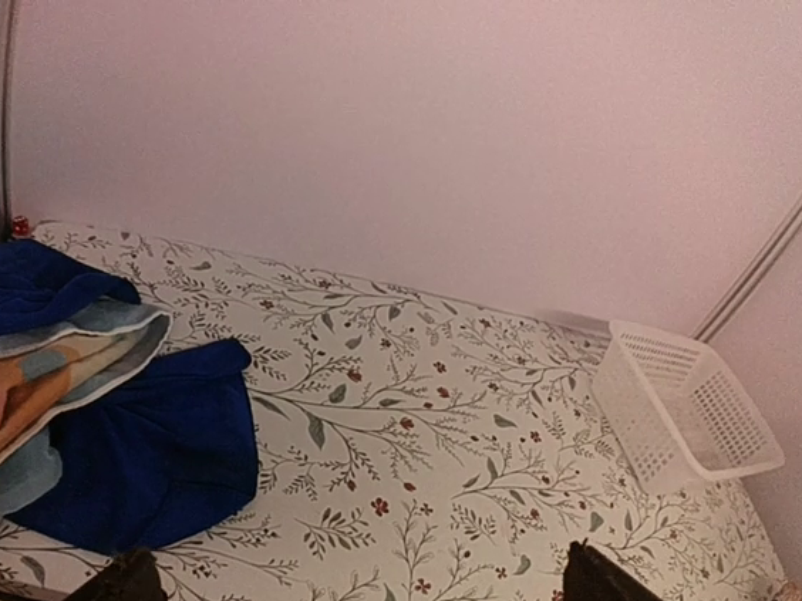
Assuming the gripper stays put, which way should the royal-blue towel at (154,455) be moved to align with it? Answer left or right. right
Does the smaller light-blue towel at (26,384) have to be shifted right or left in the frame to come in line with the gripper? right
